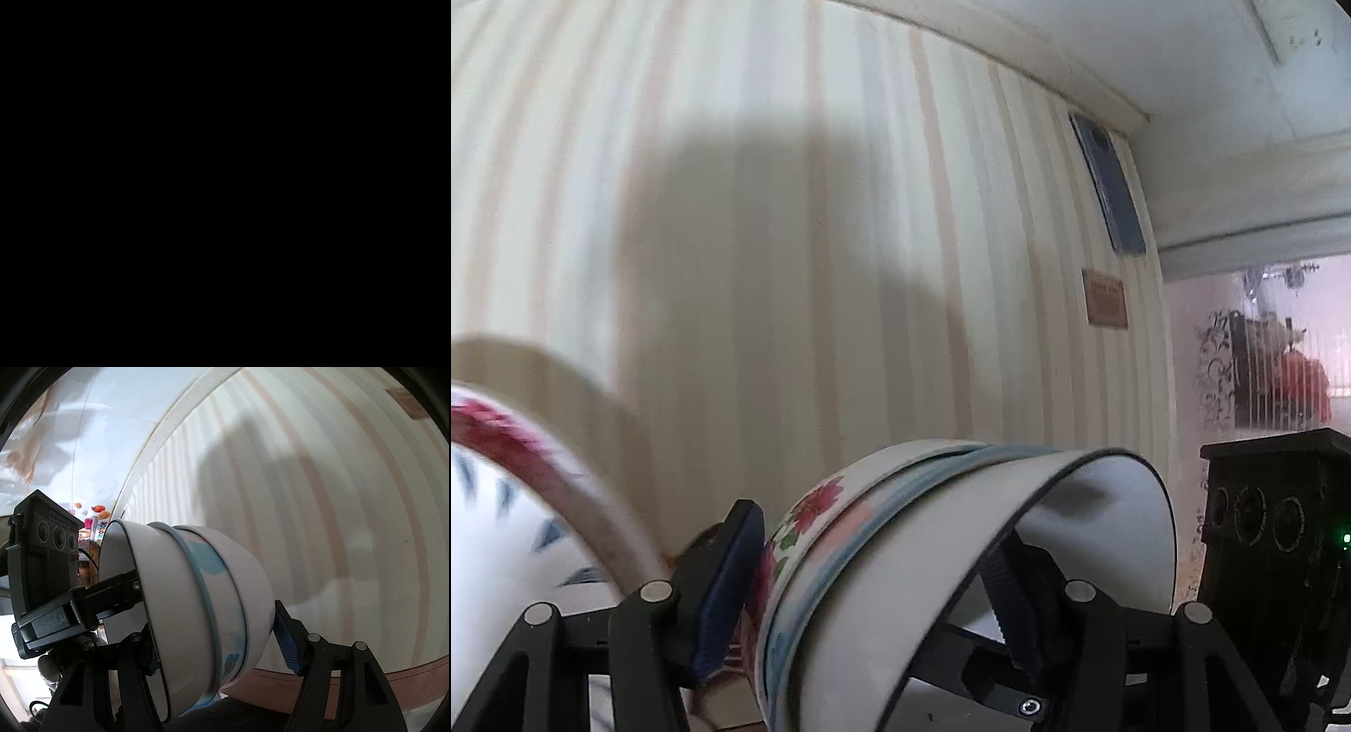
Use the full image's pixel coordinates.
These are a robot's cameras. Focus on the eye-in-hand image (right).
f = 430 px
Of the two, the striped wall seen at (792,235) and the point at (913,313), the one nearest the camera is the striped wall seen at (792,235).
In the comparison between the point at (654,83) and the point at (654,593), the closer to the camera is the point at (654,593).
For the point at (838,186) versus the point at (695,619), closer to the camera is the point at (695,619).
